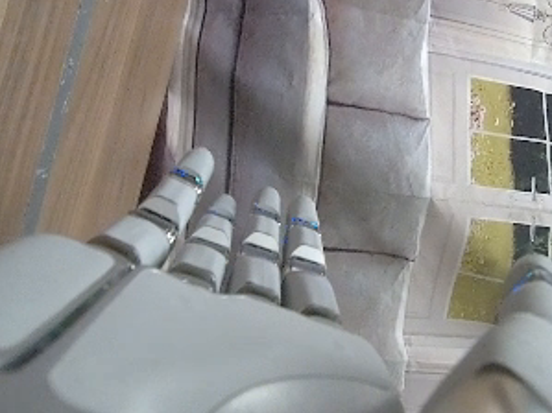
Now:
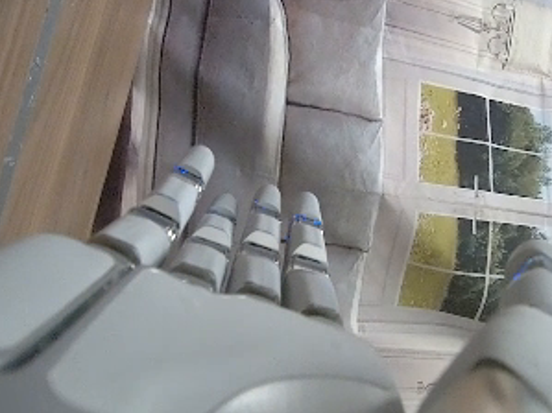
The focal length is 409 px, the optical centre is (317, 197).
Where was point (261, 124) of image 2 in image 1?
[300, 126]
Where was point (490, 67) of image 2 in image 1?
[546, 58]
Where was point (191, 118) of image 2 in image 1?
[227, 122]
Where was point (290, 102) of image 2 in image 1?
[331, 102]
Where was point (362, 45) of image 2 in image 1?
[406, 38]
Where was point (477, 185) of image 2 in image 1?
[534, 187]
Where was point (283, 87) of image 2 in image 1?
[323, 86]
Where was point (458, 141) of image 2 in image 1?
[512, 139]
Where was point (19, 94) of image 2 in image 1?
[51, 100]
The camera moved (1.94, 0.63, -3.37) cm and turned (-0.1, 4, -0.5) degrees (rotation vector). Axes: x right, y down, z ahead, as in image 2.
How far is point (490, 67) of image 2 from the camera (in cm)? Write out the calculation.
Same point in image 1: (546, 58)
Lens distortion: small, but non-square pixels can throw off triangulation
Estimated depth ≈ 68.4 cm
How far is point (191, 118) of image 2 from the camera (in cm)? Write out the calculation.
Same point in image 1: (227, 122)
Lens distortion: small, but non-square pixels can throw off triangulation
Estimated depth ≈ 56.3 cm
